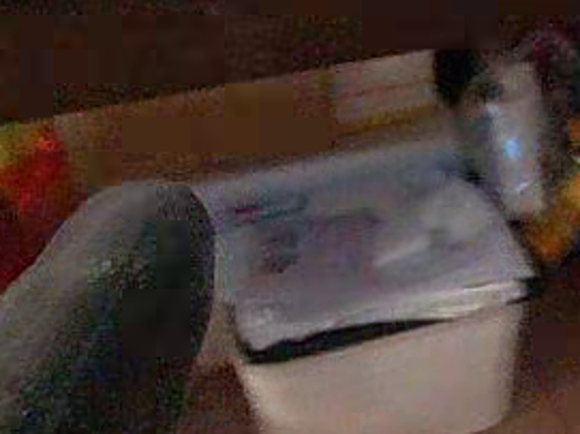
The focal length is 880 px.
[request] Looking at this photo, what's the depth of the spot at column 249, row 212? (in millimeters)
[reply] about 990 mm
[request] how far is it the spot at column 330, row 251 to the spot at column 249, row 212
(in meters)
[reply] about 0.121 m
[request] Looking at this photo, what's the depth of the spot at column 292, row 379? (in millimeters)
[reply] about 899 mm
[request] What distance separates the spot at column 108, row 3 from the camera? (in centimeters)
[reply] about 41.1 cm
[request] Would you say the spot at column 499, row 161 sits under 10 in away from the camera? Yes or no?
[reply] no
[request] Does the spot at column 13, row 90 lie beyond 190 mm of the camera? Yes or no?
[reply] yes
